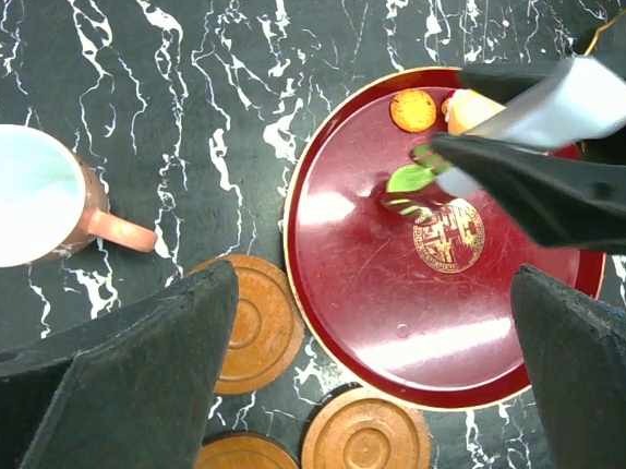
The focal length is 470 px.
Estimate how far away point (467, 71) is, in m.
0.225
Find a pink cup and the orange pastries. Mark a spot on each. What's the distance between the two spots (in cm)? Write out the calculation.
Pink cup: at (8, 195), depth ≈ 31.1 cm
Orange pastries: at (412, 110), depth ≈ 43.2 cm
Offset in the image plane ≈ 29.0 cm
Depth offset = 43.2 − 31.1 = 12.1 cm
Straight-line distance = √(offset in the image plane² + depth offset²) = √(29.0² + 12.1²) = 31.4 cm
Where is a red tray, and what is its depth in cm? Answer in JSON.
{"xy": [482, 327], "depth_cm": 43.4}
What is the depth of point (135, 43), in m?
0.389
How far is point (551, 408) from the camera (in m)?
0.114
